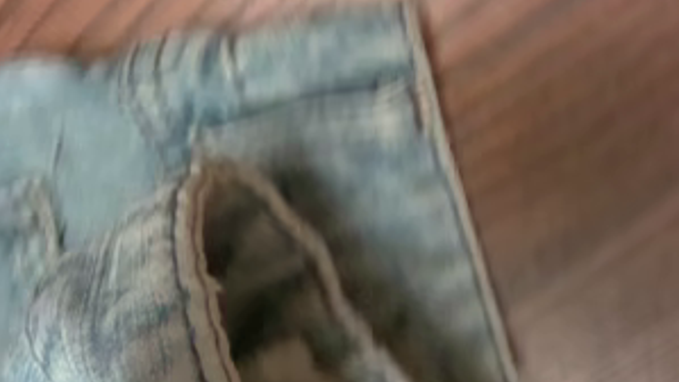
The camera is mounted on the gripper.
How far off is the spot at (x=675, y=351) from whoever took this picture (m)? 0.174 m.
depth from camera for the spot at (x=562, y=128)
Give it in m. 0.168 m.
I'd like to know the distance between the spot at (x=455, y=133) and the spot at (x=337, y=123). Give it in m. 0.027 m.
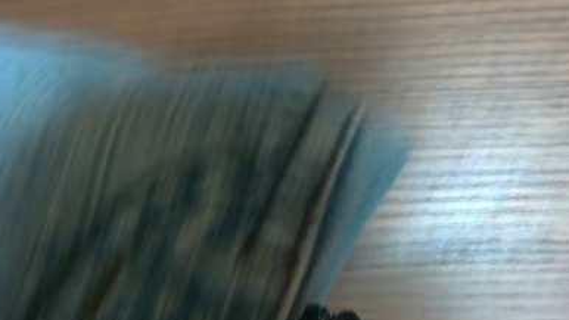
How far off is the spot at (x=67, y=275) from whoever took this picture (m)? 0.119 m.
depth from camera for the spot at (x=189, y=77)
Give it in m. 0.126 m.
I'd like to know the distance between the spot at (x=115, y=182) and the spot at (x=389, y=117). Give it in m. 0.071 m.
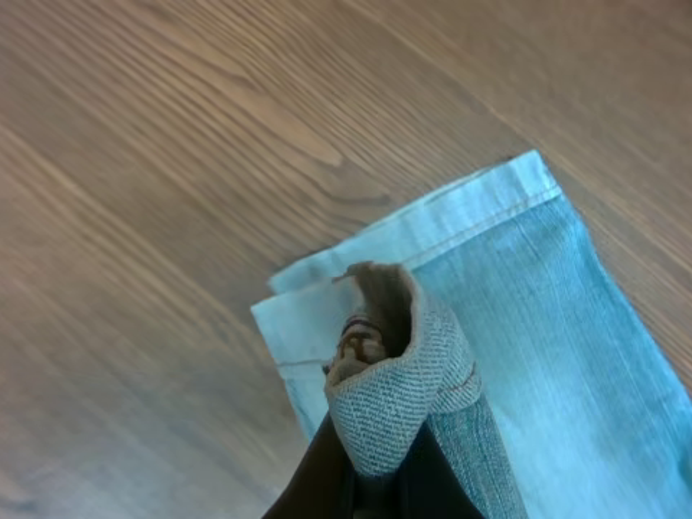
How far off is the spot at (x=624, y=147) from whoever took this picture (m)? 0.309 m.
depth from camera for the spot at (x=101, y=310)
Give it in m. 0.303 m.
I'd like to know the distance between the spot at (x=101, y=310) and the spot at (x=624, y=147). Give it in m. 0.362 m.
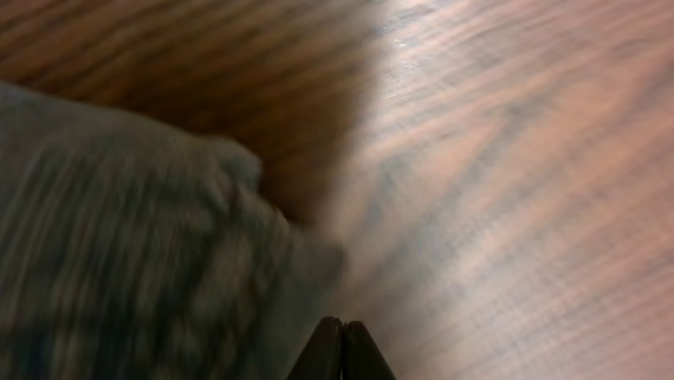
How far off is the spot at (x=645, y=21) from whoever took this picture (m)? 0.087 m.
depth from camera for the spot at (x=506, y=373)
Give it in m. 0.119 m.
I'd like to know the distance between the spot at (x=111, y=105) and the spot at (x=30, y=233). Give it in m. 0.039 m.
